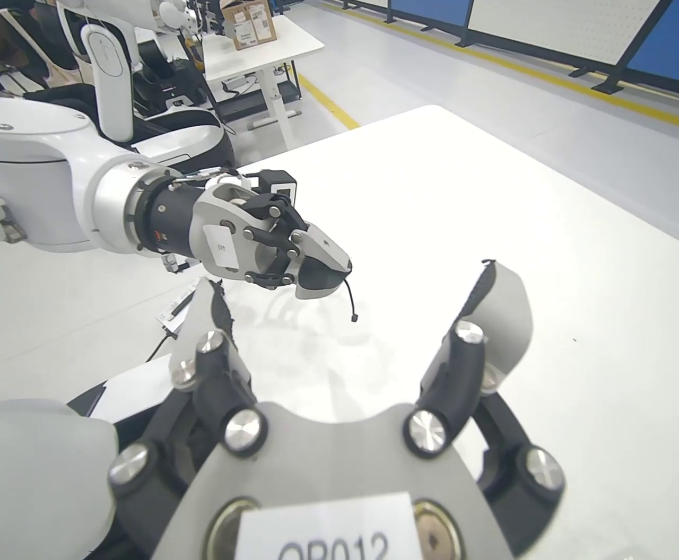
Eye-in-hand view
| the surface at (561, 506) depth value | 19.7cm |
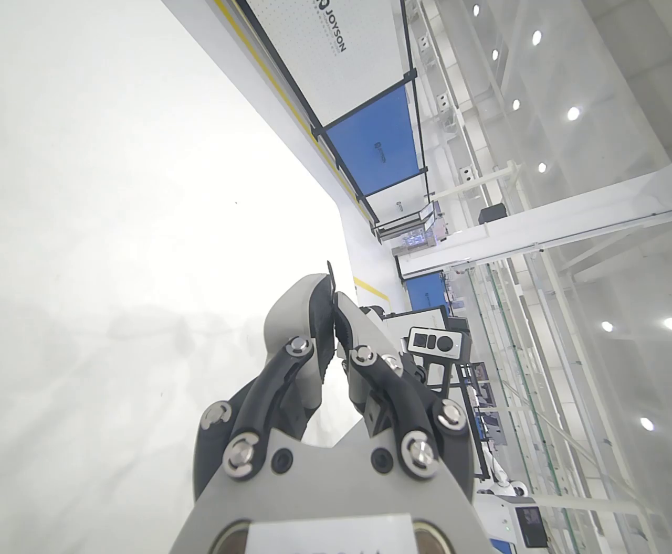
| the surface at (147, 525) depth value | 15.6cm |
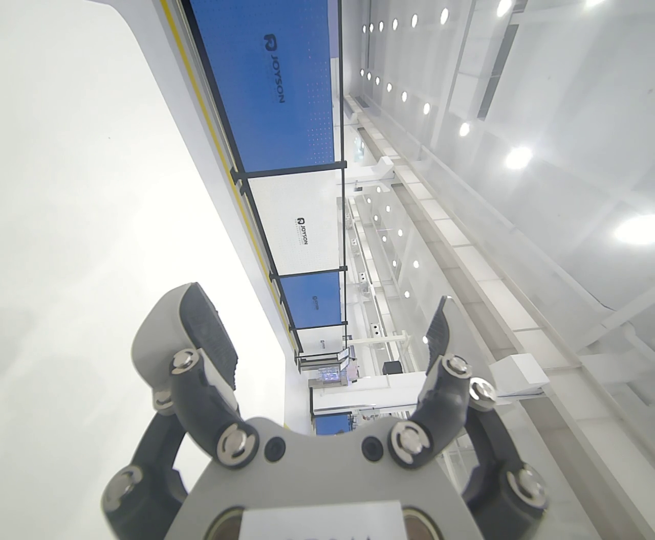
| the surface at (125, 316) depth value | 24.3cm |
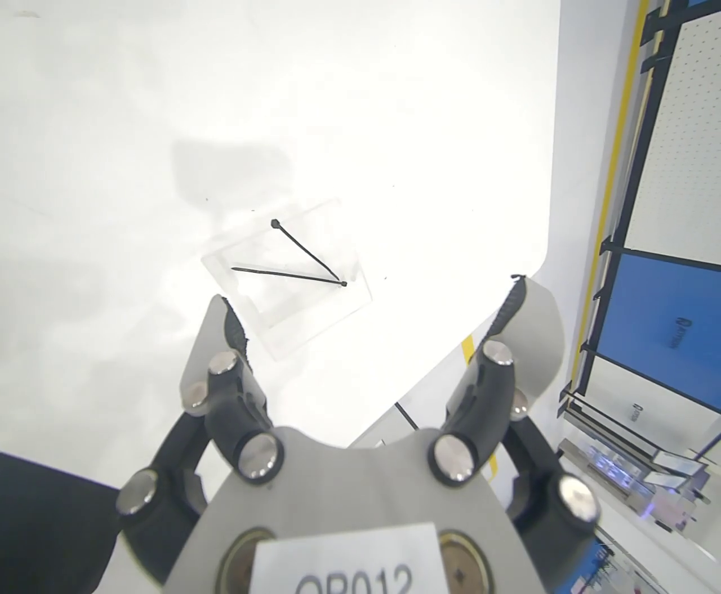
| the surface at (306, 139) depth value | 18.6cm |
